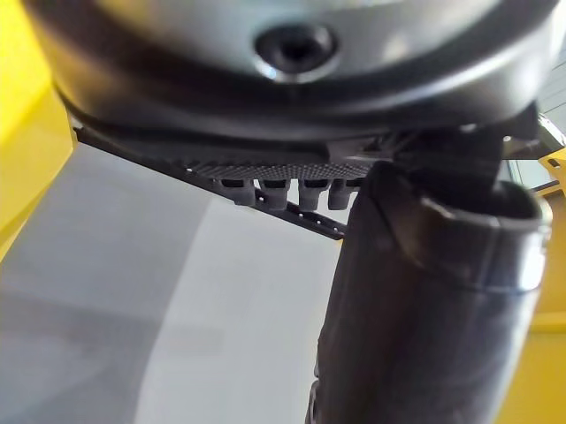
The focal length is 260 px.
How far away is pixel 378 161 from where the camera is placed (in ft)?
0.20

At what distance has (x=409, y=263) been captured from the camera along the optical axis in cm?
5.1

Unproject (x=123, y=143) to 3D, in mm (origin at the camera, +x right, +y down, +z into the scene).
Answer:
(-39, -19, 60)

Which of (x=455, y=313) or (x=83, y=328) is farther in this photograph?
(x=83, y=328)

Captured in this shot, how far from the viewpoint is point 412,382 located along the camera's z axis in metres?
0.06

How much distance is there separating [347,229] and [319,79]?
0.118 ft

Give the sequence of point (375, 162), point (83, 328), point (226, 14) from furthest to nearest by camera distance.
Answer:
point (83, 328) > point (375, 162) > point (226, 14)

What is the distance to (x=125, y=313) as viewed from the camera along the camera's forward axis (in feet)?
1.74

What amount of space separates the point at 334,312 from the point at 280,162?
43mm

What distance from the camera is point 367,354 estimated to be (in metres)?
0.06

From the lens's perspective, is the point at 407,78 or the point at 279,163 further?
the point at 279,163

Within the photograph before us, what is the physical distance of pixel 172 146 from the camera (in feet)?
0.19

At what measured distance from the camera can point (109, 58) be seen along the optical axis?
4.4 centimetres

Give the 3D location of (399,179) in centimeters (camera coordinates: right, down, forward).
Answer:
(2.1, -1.0, 5.4)

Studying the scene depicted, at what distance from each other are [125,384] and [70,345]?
0.12 meters

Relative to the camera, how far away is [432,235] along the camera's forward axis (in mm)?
48

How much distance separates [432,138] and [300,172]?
0.124 ft

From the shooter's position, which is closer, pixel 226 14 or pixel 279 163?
pixel 226 14

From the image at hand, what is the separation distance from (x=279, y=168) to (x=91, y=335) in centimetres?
61.1

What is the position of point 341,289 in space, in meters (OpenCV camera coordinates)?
(0.012, 0.016, 0.069)

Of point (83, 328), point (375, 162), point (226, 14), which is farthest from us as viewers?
point (83, 328)

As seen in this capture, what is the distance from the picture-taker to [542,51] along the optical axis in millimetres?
43

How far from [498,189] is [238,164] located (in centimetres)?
6.0
